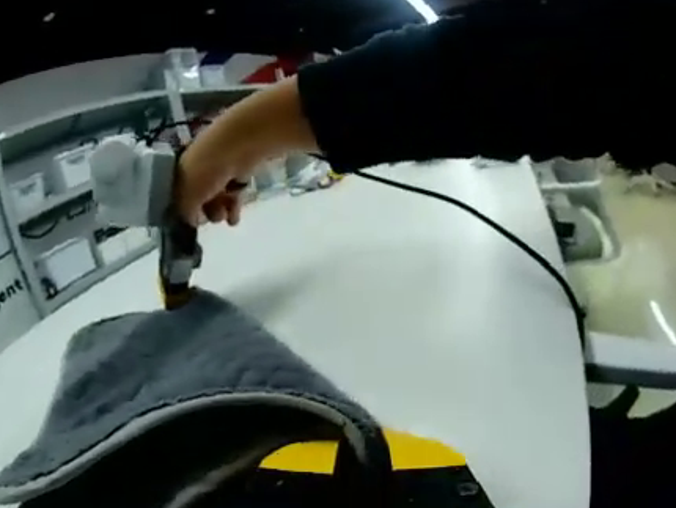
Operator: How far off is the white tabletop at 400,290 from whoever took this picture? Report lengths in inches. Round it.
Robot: 10
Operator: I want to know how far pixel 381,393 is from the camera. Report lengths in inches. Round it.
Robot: 6
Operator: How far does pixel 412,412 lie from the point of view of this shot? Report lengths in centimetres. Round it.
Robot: 13
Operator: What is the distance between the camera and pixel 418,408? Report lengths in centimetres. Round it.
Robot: 14
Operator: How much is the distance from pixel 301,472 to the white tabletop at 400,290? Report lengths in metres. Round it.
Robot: 0.19
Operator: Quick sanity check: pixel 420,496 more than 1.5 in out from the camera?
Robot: yes
